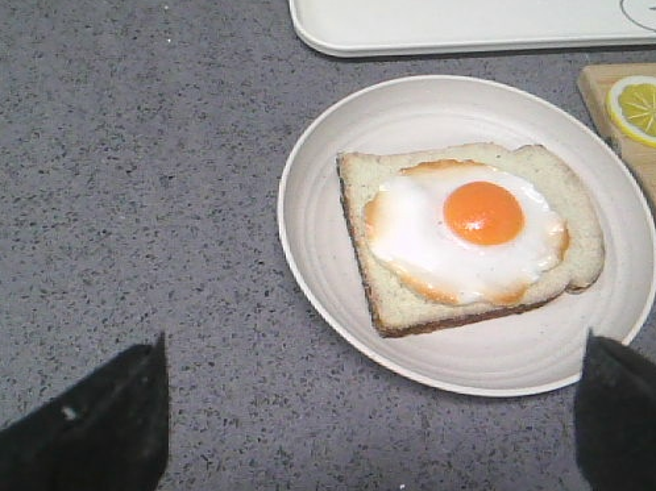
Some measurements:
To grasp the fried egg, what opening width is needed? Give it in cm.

Around 8.9 centimeters

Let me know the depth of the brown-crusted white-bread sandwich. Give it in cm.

Around 30.6 centimeters

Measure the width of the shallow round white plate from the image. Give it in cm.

Around 19.6 centimeters

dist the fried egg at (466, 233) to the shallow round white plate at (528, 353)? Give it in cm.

Around 6.6 centimeters

